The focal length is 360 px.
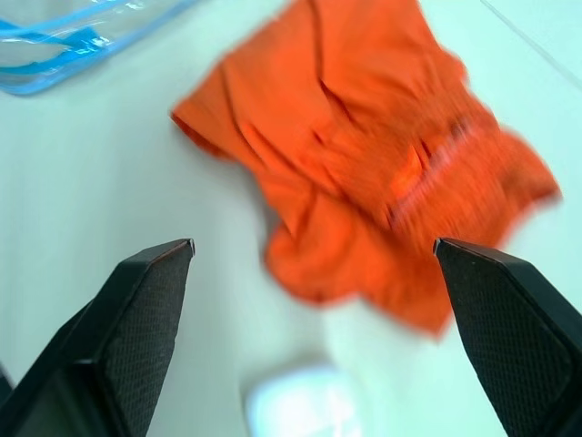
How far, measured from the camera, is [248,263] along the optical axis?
20.9cm

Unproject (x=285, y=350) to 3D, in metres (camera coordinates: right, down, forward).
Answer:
(-0.001, 0.070, 0.190)

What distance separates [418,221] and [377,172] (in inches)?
1.32

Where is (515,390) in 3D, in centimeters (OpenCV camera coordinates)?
(4.3, 3.2, 6.7)

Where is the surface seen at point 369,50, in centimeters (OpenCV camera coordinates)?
(5.1, -10.3, 21.9)

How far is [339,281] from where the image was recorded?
0.613 ft

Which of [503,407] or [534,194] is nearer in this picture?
[503,407]

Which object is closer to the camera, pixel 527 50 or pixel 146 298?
pixel 146 298

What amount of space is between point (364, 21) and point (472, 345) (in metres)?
0.208

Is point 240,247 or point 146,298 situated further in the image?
point 240,247

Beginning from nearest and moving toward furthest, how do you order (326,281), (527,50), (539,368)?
1. (539,368)
2. (326,281)
3. (527,50)

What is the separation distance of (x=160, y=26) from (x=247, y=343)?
0.227 meters

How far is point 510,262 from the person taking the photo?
0.075 m

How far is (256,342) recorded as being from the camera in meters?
0.191

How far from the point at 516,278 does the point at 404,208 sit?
4.70 inches

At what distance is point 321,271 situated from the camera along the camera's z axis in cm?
18.9

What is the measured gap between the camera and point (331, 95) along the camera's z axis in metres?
0.212

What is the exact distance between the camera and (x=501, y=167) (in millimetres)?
199

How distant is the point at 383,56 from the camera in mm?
217

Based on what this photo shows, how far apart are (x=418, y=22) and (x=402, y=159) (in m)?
0.106

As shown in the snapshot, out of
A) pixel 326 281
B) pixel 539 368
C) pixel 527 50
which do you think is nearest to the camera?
pixel 539 368

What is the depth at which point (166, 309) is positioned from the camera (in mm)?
81

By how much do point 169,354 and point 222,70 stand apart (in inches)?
6.40
